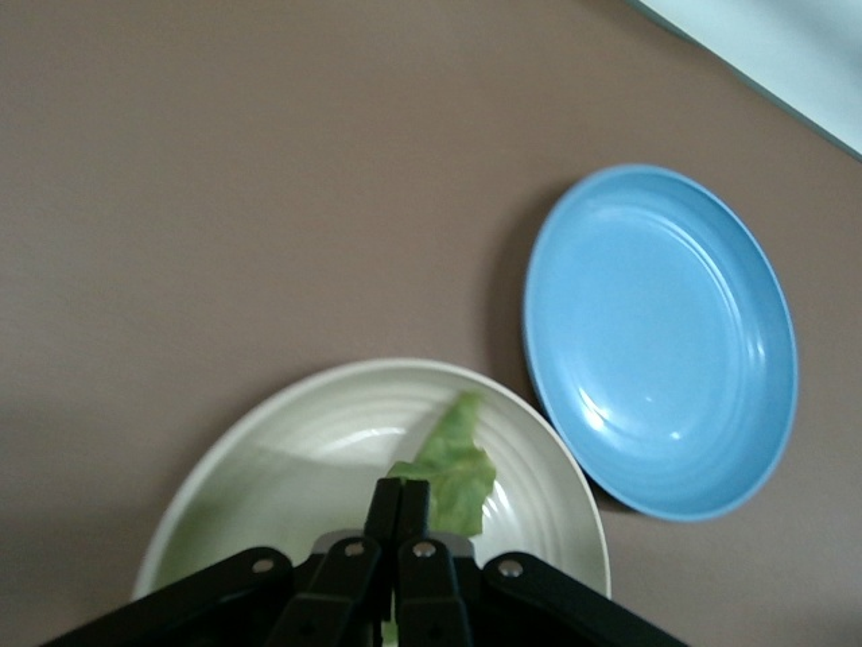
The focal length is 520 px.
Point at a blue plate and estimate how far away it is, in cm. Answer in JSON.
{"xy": [660, 326], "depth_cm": 31.3}
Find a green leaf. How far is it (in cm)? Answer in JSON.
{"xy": [459, 471], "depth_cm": 22.9}
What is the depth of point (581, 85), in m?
0.329
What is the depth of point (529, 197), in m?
0.297
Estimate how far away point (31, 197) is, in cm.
20.2
